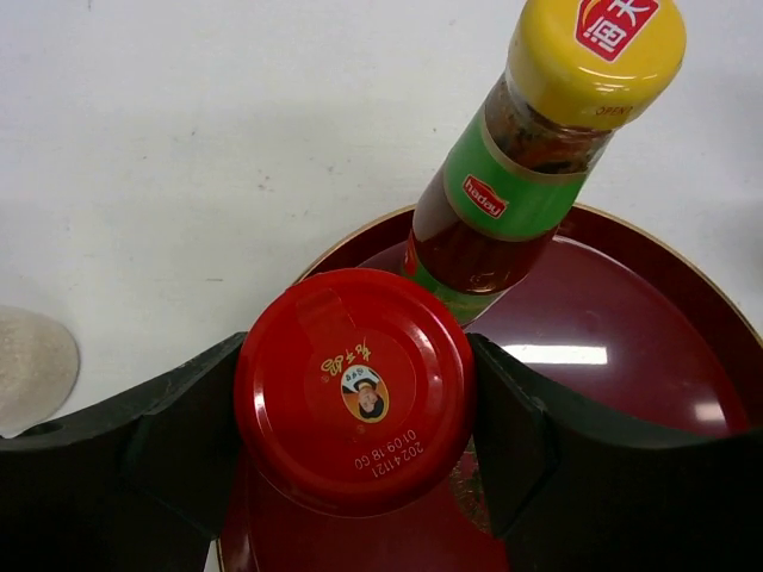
- In which direction and by how much should the end effector translate sideways to align with the green yellow-capped bottle?
- 4.1 cm to the right
- Is the gap between the fingertips and the red-capped jar smaller than 1.8 cm? Reply YES or NO.
- NO
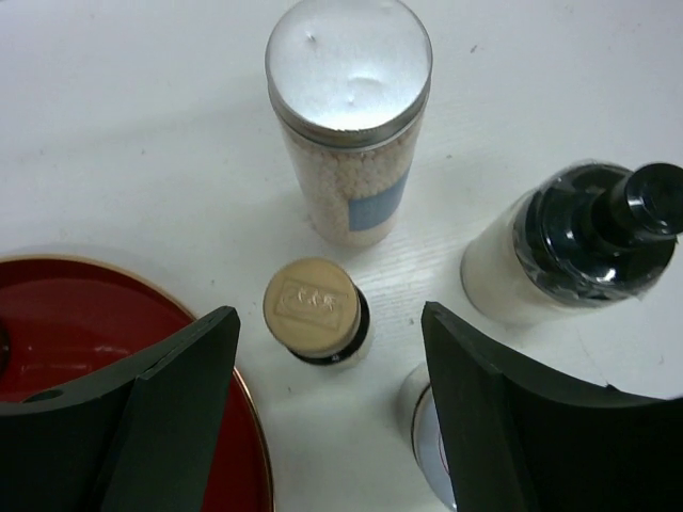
- In which direction and by how much should the end effector translate sideways to align with the silver-topped cylinder @ (349, 75)?
- 0.7 cm to the right
